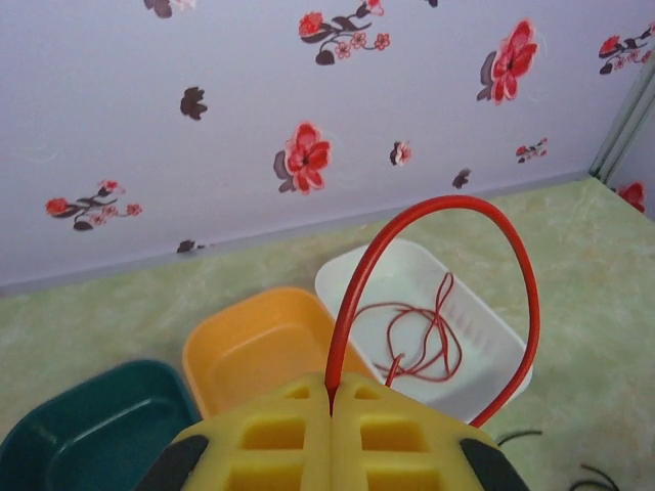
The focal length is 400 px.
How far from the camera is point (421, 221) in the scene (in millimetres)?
669

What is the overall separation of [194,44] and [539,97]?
1.741ft

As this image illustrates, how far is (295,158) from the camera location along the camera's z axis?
59.3cm

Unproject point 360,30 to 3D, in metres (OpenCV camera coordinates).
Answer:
(0.041, -0.268, 0.499)

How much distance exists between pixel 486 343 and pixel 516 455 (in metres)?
0.120

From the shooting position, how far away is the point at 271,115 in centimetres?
53.8

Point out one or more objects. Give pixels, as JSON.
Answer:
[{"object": "thick red cable", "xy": [450, 206]}, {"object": "thin red cable", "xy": [420, 343]}]

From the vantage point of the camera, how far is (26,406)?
44.6cm

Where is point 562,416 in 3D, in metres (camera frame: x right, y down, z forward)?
(0.257, 0.188, 0.436)

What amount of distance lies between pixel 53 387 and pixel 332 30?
0.538 m

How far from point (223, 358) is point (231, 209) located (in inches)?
9.39

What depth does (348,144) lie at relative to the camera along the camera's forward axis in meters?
0.603

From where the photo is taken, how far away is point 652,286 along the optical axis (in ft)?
1.858

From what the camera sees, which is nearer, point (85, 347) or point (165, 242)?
point (85, 347)

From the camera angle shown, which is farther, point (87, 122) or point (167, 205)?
point (167, 205)

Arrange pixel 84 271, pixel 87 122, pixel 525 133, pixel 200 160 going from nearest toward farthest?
pixel 87 122
pixel 200 160
pixel 84 271
pixel 525 133

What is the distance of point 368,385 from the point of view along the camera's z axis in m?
0.083

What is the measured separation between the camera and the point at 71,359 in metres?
0.488
